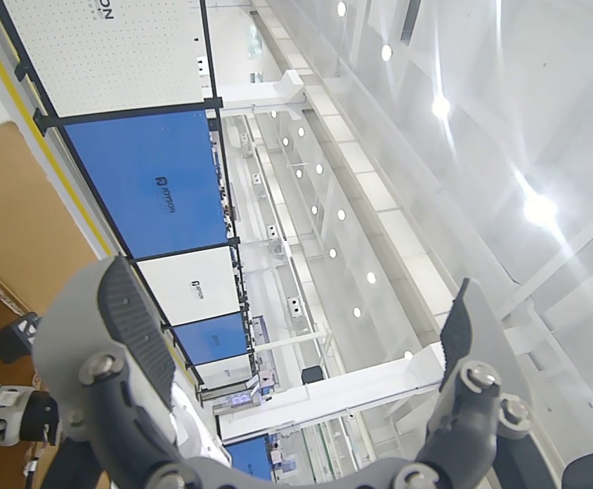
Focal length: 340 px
Need to know the nearer one: pixel 591,297 or pixel 142,83. Tell me briefly.
Answer: Going with pixel 142,83.
Need to know the nearer one: pixel 322,103 or pixel 207,115. Tell me briefly.
Answer: Going with pixel 207,115.
Need to know the nearer one: pixel 30,109 or pixel 301,61. Tell me briefly.
Answer: Going with pixel 30,109.
For this image, is pixel 402,381 less than 3 m away from the camera?
Answer: no
Pixel 207,115 is how far from pixel 30,109, in metres? Tell me briefly.
Answer: The distance is about 1.08 m.
Not the pixel distance, the real one: how far is pixel 591,297 from pixel 402,381, in metres? Tell me briefly.
Answer: Approximately 3.51 m.
What's the distance between pixel 301,61 and pixel 142,83, in metres? Tell me briefly.
Answer: Roughly 8.05 m.
